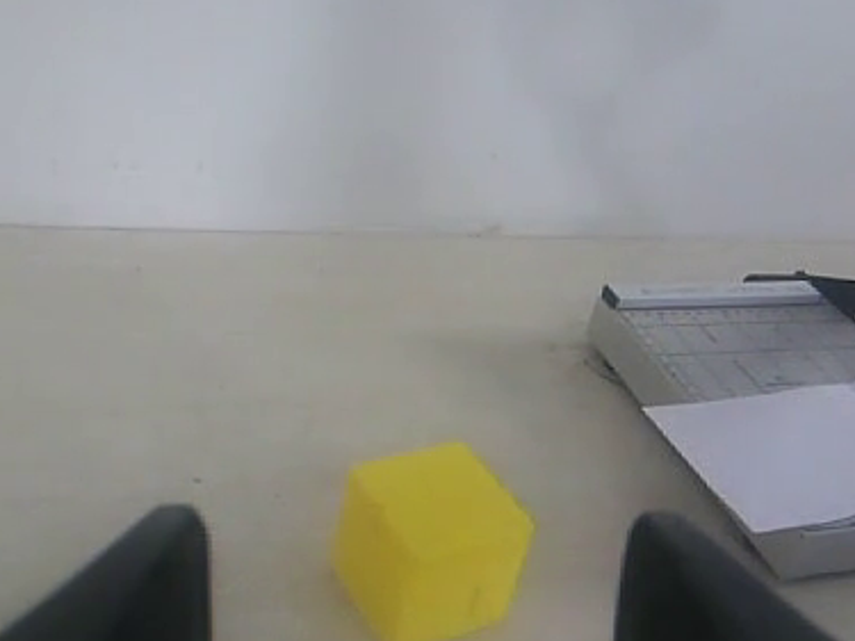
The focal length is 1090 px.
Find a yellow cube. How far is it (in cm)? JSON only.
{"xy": [432, 541], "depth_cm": 45.6}
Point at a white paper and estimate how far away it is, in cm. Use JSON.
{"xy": [796, 457], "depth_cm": 59.8}
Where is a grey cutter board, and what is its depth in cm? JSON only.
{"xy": [680, 343], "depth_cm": 67.8}
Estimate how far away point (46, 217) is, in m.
0.72
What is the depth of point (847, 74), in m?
0.85
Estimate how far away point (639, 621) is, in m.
0.11
